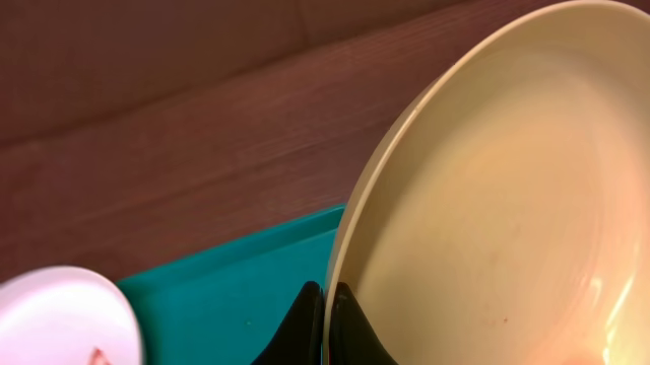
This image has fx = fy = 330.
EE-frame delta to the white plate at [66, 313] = 23.1 cm left, then 15.9 cm down, then 13.8 cm forward
